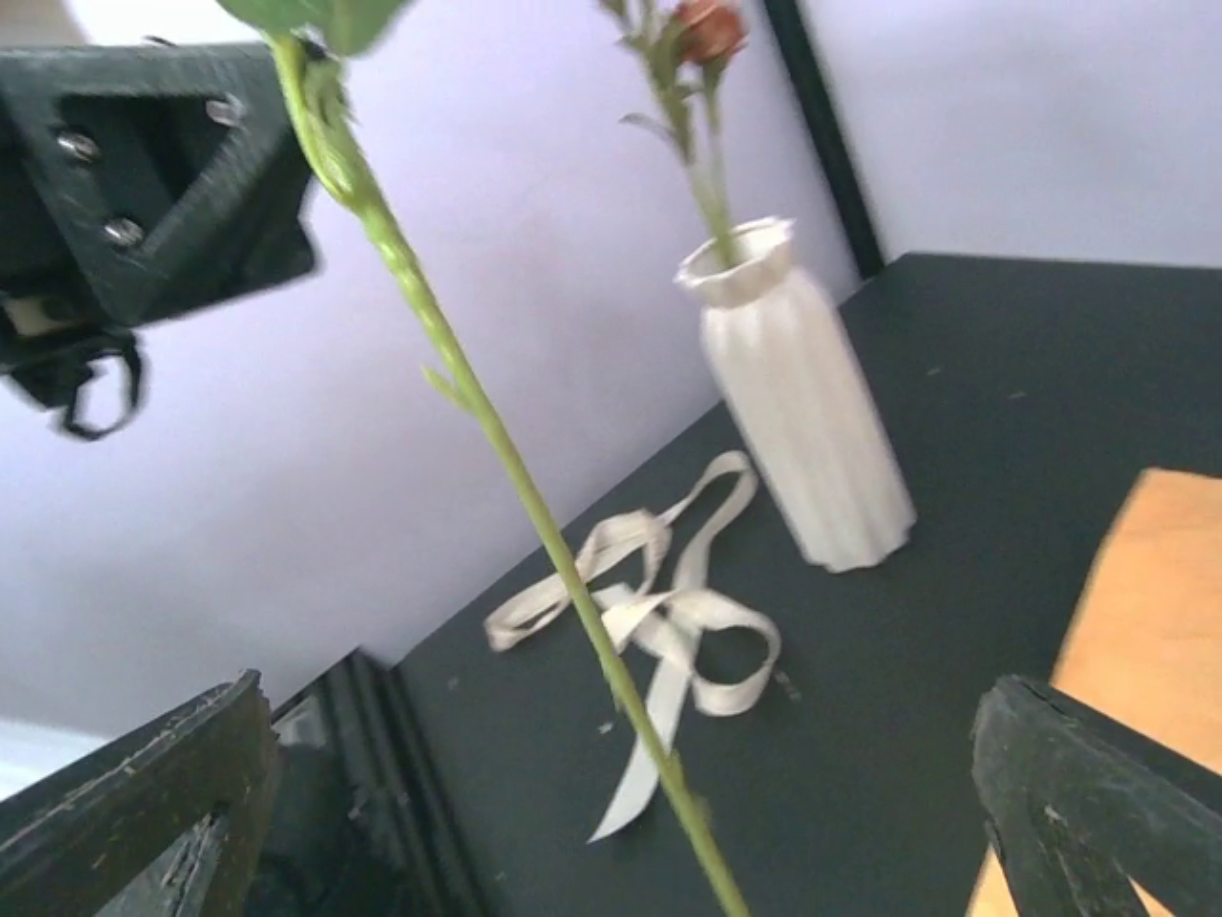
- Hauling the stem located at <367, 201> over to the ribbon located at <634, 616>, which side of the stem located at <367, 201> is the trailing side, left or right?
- left
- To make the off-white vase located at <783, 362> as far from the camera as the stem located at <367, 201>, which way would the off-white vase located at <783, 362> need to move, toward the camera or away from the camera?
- toward the camera
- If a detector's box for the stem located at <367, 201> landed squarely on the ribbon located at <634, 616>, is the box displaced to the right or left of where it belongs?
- right
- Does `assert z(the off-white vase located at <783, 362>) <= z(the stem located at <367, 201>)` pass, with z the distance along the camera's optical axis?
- no
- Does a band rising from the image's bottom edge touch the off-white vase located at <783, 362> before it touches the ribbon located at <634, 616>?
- no
